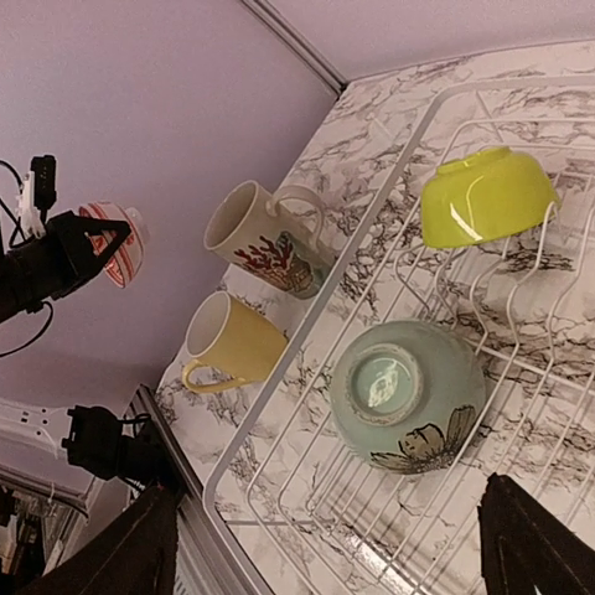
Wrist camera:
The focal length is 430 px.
With the picture turned half a revolution, where would the gripper lie relative to the yellow mug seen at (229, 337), left or right? left
With sorted(objs, key=lambda o: -o.x), would the pale green bowl seen at (407, 383) appear before or after a detection at the image's centre column? before
Suppose a robot must pull the rack seen at (588, 315), not push it, so it lines up with the image centre. Which side of the rack seen at (588, 315) should the gripper hold, right or left? left
Measuring the gap starting at the gripper and ending at the yellow mug, which direction would the ruler point, from the camera's view, right or left? left
